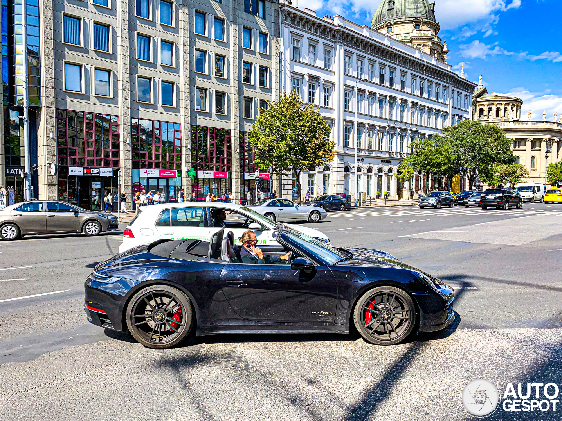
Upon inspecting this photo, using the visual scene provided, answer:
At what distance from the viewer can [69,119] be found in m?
27.8

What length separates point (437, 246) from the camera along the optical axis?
464 inches

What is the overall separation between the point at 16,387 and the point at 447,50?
88716 millimetres

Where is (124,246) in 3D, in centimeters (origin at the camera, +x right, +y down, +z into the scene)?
(-297, 69, 773)

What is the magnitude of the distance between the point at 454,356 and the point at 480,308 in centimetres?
195

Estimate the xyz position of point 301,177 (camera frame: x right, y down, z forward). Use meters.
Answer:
(2.06, -3.39, 41.78)

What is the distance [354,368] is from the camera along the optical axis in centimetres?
377

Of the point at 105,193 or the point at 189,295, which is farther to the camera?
the point at 105,193

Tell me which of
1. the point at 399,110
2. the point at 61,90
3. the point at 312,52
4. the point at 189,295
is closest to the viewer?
the point at 189,295

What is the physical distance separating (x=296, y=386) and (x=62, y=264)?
7777 millimetres

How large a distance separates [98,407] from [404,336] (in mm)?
2961

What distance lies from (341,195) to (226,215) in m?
32.8

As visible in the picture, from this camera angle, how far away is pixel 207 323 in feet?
13.9

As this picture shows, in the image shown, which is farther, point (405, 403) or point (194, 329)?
point (194, 329)

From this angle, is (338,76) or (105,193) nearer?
(105,193)

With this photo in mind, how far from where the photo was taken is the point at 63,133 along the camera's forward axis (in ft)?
90.3

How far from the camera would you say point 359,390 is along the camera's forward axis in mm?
3369

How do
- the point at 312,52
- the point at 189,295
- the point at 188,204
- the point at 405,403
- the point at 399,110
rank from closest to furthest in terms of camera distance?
1. the point at 405,403
2. the point at 189,295
3. the point at 188,204
4. the point at 312,52
5. the point at 399,110

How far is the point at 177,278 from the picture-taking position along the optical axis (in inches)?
167

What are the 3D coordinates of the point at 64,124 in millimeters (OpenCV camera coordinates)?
(-14657, -5853, 27594)

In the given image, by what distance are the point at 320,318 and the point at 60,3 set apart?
3140cm

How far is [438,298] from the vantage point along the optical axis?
171 inches

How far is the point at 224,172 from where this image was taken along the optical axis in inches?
1412
